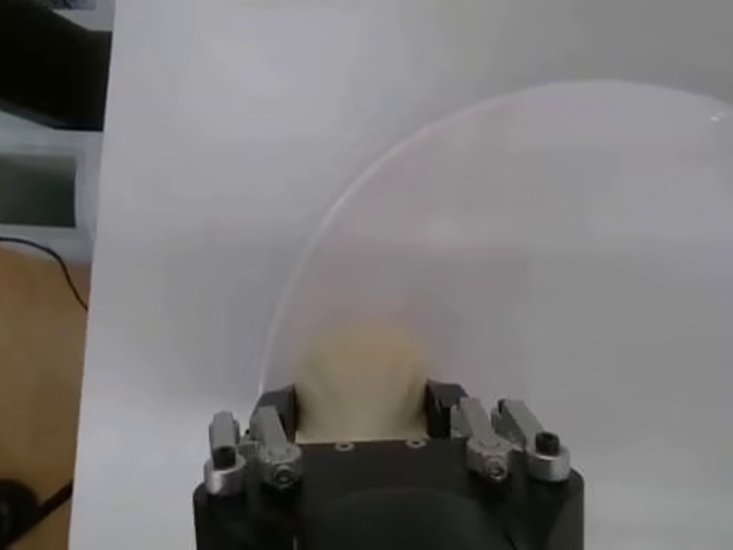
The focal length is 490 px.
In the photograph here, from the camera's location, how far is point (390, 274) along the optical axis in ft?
0.84

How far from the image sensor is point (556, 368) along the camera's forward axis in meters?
0.25

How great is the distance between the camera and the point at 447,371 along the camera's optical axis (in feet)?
0.83

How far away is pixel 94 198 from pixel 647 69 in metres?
0.79

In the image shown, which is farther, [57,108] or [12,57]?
[57,108]

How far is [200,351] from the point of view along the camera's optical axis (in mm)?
261

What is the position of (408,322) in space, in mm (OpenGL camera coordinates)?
(21, -24, -254)

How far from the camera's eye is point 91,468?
256 millimetres

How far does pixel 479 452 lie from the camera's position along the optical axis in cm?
15.0

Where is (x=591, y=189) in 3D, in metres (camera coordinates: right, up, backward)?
(0.113, 0.043, -0.254)

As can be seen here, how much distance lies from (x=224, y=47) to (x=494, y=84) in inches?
6.01

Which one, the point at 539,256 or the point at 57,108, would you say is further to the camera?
the point at 57,108

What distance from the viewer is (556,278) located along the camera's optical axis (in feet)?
0.84

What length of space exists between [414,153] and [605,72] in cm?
11.6

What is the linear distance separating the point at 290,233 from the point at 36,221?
28.86 inches

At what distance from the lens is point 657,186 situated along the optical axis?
9.90 inches

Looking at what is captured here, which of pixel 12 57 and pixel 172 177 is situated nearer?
pixel 172 177
